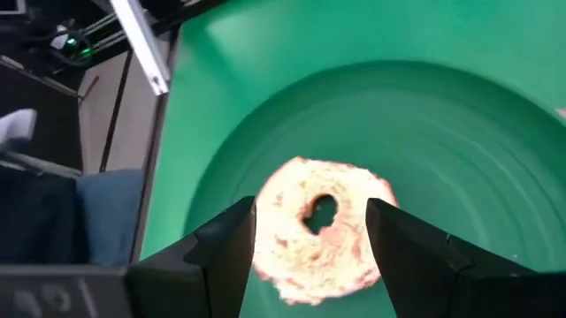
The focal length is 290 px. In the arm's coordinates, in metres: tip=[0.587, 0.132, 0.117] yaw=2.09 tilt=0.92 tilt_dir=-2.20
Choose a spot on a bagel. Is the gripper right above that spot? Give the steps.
Bagel: at (319, 231)
Spot straight below the gripper: (361, 241)
Offset right in the image ≈ -0.026 m
Offset up in the image ≈ 0.008 m
Image right, in the arm's axes = (cos(yaw), sin(yaw)) = (cos(2.09), sin(2.09)) = (-0.496, 0.868)
Image up, in the arm's axes = (-sin(yaw), cos(yaw)) = (-0.868, -0.496)
Move = offset right × image right + offset up × image up = -0.026 × (-0.496, 0.868) + 0.008 × (-0.868, -0.496) = (0.006, -0.027) m
Target = tip + move = (0.587, 0.132) + (0.006, -0.027) = (0.593, 0.105) m
Distance to move = √(0.006² + (-0.027)²) = 0.028 m
Lined up (within 0.02 m)? 0.028 ≥ 0.02, so no
